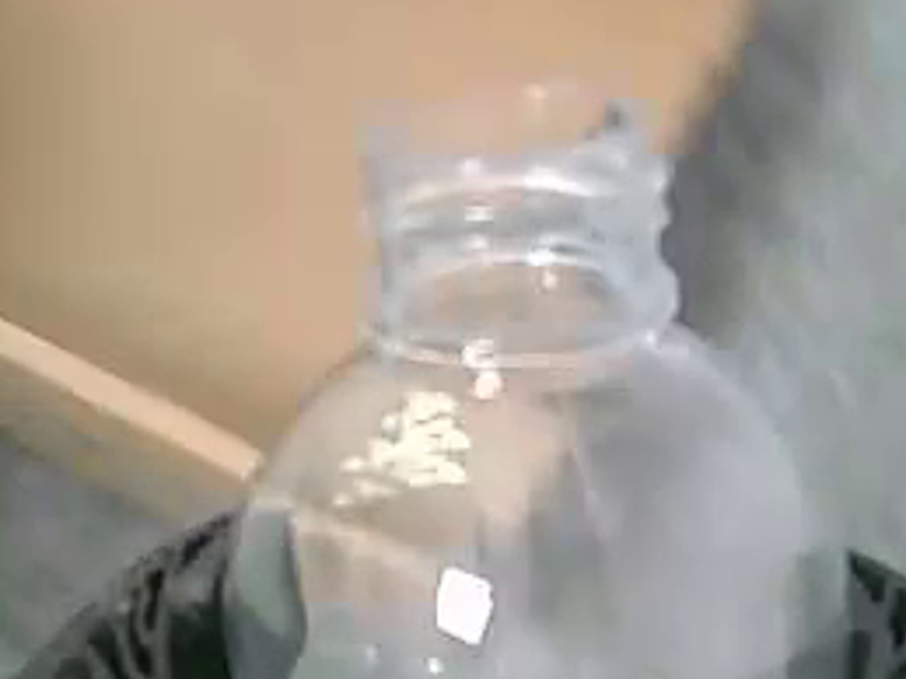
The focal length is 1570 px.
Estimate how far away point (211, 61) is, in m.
0.316
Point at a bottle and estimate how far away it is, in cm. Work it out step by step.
Position in the image: (540, 628)
Edges: (229, 623), (844, 623)
Size in the image = 844 - 229 = 615 px
Real size: about 4.6 cm
Depth = focal length * real size / size in the image = 1570 * 4.6 / 615 = 11.7 cm
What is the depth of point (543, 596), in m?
0.108
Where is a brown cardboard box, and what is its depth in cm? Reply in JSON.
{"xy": [5, 127], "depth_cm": 30.7}
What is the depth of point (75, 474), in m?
0.279
